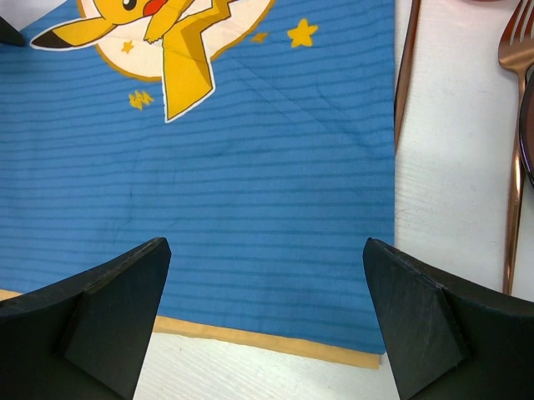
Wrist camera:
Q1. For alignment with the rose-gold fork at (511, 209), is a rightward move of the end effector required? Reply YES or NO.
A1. YES

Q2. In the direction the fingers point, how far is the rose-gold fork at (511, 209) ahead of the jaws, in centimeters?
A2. The rose-gold fork at (511, 209): 6.0 centimeters.

